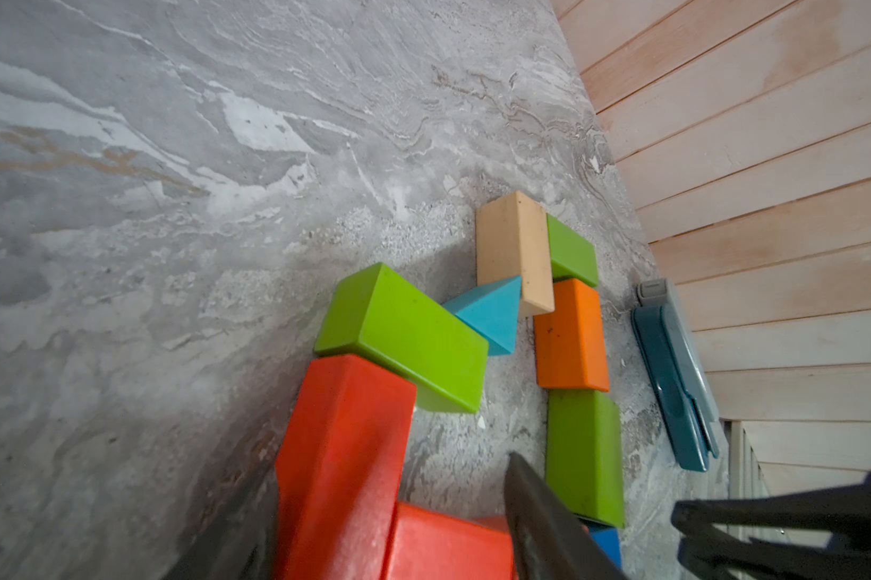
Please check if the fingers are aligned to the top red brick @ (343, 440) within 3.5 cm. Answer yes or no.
Yes.

